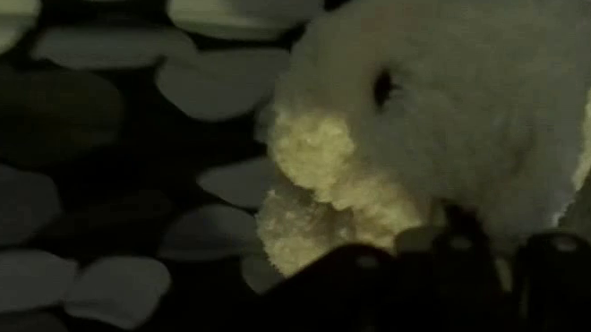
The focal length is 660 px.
Say whether the spot at [284, 39] is located less than 560 mm from the camera that shot this. Write 1 for yes and 0 for no.

1

depth of the spot at [500, 294]

102 mm

Which sits closer to the camera, the spot at [249, 181] or the spot at [299, 9], in this frame?

the spot at [299, 9]

Let me know the depth of the spot at [246, 183].

463 mm

How far is the spot at [119, 33] from where the picture was taken?

368 mm

Tell me how far it is between the spot at [284, 39] and the spot at [500, 294].

312 mm

